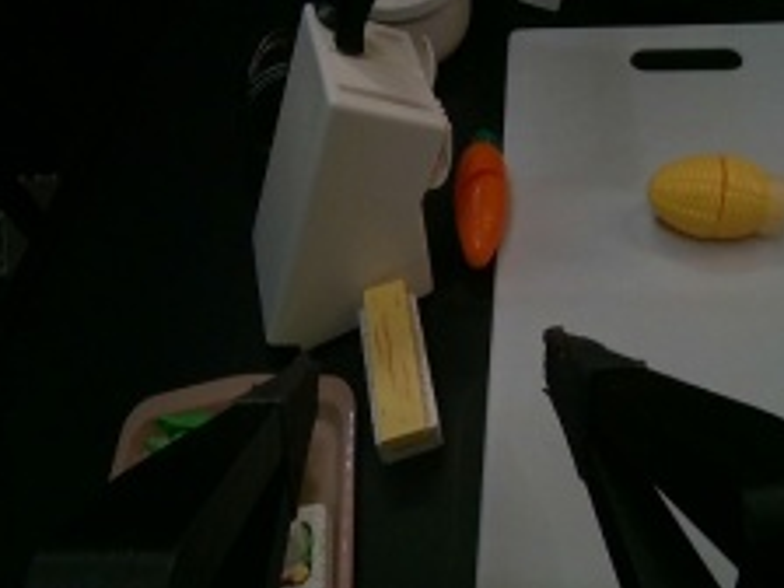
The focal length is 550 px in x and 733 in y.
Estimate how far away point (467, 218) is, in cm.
35.1
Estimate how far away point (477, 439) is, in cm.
31.1
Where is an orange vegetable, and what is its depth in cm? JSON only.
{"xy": [481, 183], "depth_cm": 35.6}
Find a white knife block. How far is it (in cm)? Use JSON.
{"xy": [358, 141], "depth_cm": 26.5}
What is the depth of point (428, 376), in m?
0.304
